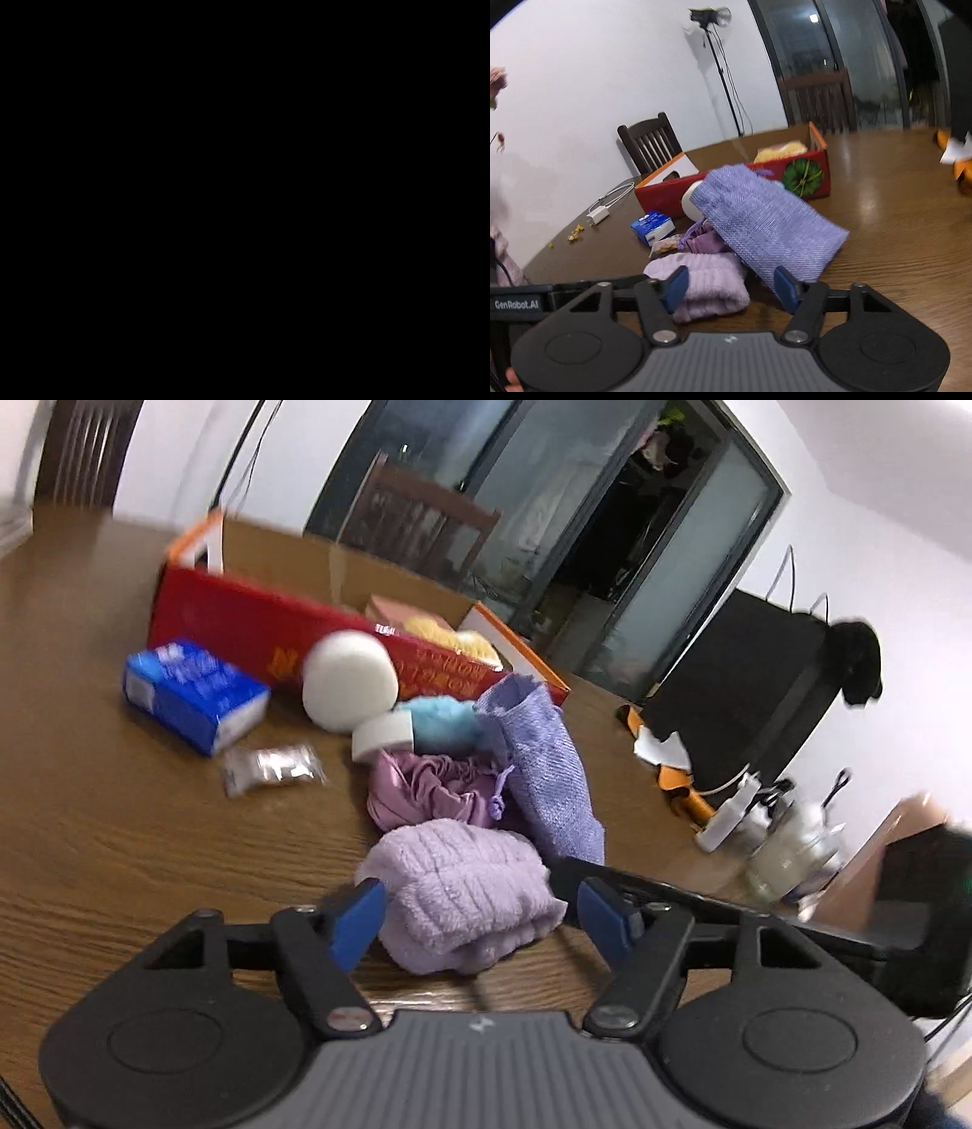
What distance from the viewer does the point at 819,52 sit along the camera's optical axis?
4.616 ft

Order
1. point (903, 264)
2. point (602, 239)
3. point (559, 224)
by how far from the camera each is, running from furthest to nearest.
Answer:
point (559, 224) → point (602, 239) → point (903, 264)

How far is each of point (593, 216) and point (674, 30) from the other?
5.475 ft

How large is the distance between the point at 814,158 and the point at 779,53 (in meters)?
1.841

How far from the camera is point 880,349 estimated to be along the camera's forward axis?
4.1cm

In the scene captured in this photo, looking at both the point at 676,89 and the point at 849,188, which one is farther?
the point at 676,89

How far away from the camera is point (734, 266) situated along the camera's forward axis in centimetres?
19.0

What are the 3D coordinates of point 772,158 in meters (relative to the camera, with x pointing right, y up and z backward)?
(0.069, 0.101, -0.365)

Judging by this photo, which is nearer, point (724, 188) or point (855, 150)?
point (724, 188)

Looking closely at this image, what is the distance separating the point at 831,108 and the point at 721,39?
3.829ft

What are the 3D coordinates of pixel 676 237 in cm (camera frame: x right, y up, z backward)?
(-7.5, -2.6, -29.8)

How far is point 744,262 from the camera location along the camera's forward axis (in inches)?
7.65

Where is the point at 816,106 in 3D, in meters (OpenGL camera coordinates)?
(0.466, 0.608, -1.064)

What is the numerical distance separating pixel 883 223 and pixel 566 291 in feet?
1.100

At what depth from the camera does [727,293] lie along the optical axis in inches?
6.73

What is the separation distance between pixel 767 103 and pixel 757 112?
0.377 feet

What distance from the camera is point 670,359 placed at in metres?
0.044

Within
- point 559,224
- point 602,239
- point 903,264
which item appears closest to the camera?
point 903,264

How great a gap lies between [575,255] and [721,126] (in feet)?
5.796

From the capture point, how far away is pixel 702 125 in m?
1.624

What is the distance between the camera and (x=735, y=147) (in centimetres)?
51.2

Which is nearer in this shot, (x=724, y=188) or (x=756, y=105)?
(x=724, y=188)

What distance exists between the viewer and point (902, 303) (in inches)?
5.10
